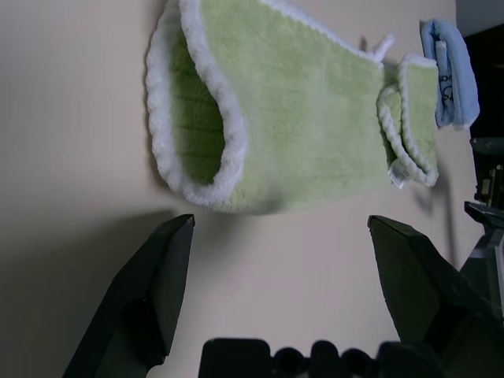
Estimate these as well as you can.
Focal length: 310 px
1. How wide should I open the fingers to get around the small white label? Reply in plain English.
The small white label has a width of 1.7 centimeters.
